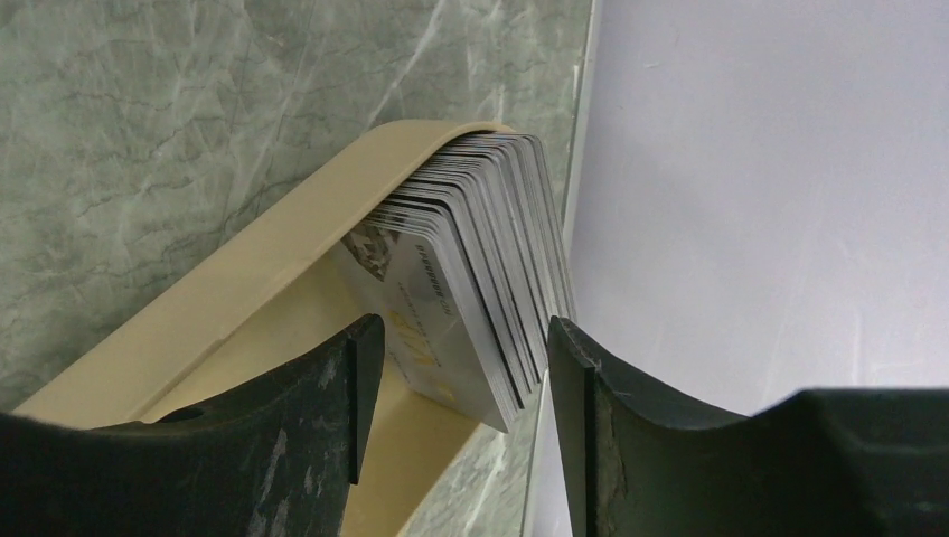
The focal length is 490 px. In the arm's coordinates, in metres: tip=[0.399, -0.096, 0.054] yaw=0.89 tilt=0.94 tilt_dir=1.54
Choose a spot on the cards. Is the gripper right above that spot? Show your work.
Cards: at (481, 258)
Spot straight below the gripper: (464, 327)
Offset right in the picture: about 0.001 m
Offset up in the picture: about 0.023 m
Picture right, in the arm's axes = (cos(yaw), sin(yaw)) = (cos(0.89), sin(0.89)) = (0.629, 0.777)
Picture up, in the arm's axes = (-sin(yaw), cos(yaw)) = (-0.777, 0.629)
Move = offset right * picture right + offset up * picture up = 0.001 * (0.629, 0.777) + 0.023 * (-0.777, 0.629) = (-0.017, 0.015) m
Goal = tip + move = (0.399, -0.096) + (-0.017, 0.015) = (0.382, -0.081) m
Length of the move = sqrt((-0.017)^2 + 0.015^2) = 0.023 m
Lined up (within 0.02 m)? 0.023 >= 0.02, so no
